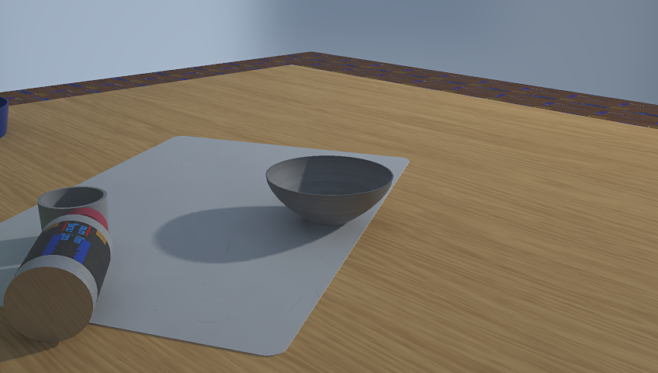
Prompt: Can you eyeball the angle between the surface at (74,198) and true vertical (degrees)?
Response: About 1°.

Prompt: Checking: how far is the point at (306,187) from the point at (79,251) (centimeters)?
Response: About 23cm.

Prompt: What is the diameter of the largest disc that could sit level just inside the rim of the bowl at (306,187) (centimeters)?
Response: About 10cm.

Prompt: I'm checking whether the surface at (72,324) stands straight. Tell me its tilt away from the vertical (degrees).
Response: About 0°.

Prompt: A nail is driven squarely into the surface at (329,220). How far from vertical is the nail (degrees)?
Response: About 39°.

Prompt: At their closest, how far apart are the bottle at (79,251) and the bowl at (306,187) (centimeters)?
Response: About 12cm.

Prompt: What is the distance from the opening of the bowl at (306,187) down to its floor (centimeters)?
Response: About 3cm.

